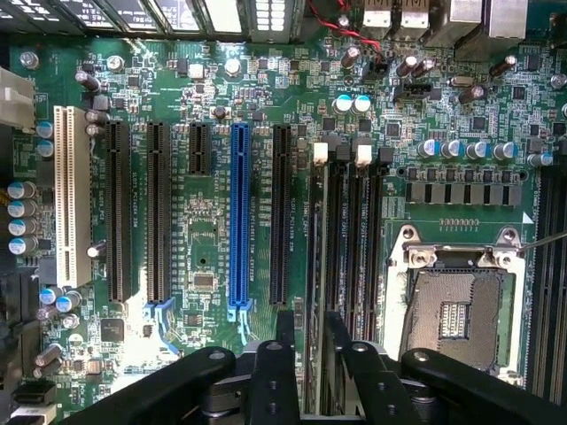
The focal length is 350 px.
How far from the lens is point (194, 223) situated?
180 millimetres

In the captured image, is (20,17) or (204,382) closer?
(204,382)

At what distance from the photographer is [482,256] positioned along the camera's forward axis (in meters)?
0.184

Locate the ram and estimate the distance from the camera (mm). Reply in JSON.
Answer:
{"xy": [322, 258], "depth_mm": 182}

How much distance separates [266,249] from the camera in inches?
7.22

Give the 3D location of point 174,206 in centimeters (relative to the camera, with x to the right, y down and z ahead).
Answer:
(-5.6, -0.5, 17.9)

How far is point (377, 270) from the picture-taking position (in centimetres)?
18.1

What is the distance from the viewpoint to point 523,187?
185 mm

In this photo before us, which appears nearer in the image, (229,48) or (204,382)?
(204,382)

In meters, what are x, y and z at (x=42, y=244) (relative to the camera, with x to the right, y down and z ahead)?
(-0.123, 0.014, 0.176)

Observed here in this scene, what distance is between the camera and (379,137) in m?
0.180

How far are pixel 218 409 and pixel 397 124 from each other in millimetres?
153

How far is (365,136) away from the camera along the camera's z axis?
173 mm

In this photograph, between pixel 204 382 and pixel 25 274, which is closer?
pixel 204 382

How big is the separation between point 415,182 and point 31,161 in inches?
7.67

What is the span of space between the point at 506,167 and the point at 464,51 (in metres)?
0.064

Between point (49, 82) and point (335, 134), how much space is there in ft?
0.479

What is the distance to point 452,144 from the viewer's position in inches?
6.84

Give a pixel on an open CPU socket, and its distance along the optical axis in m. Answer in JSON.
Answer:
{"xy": [456, 305], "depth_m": 0.186}
